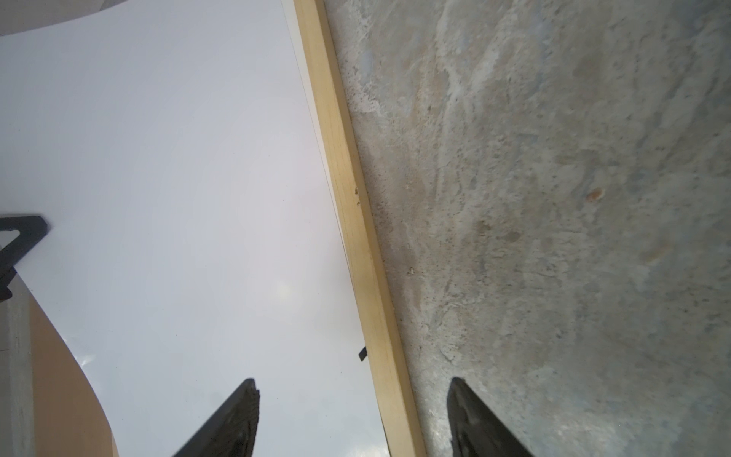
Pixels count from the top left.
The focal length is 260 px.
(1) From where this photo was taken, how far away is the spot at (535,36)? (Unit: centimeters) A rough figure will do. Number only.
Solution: 12
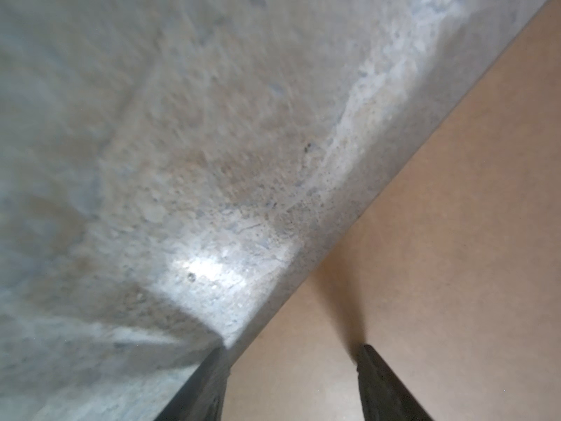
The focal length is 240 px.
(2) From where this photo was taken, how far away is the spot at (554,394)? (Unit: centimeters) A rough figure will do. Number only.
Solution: 10
